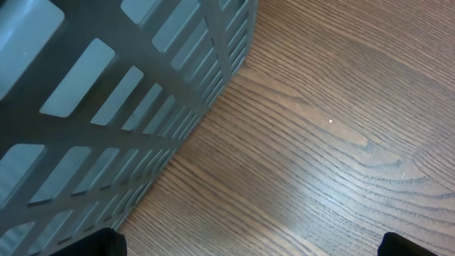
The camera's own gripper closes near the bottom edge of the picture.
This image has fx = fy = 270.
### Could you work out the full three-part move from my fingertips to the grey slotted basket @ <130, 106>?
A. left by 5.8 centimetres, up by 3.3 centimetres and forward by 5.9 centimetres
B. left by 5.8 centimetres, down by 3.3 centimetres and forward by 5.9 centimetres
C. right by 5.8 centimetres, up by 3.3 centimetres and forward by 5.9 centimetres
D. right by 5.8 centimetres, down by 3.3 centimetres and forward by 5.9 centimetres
A

